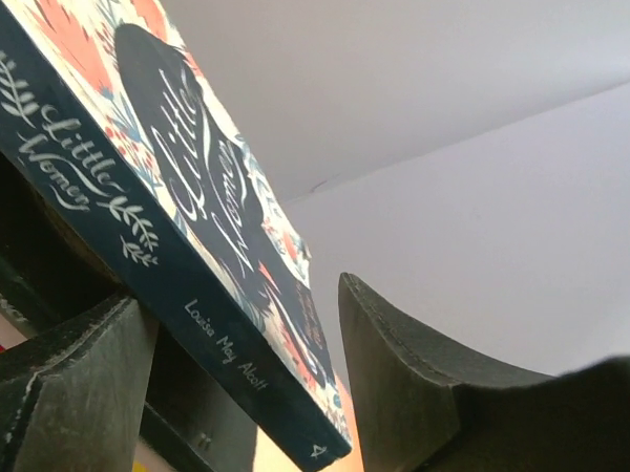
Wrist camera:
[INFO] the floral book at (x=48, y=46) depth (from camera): 0.10 metres
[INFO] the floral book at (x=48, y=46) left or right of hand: left
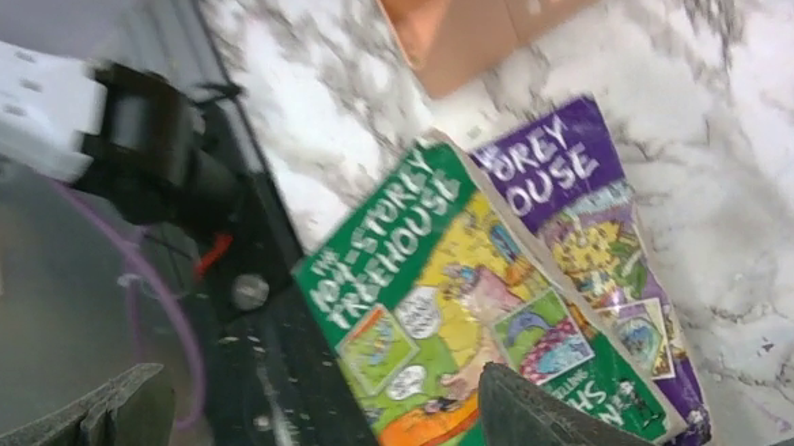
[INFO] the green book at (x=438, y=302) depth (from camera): 0.32 metres
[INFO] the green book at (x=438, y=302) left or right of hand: right
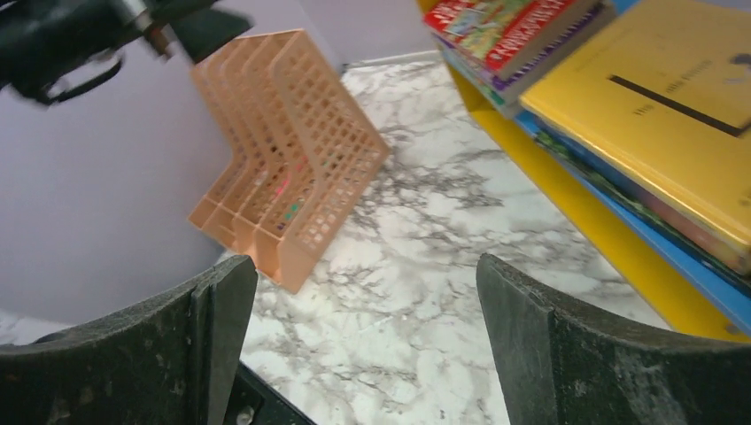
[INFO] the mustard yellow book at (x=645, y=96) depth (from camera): 0.30 metres
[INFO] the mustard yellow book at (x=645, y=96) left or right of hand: right
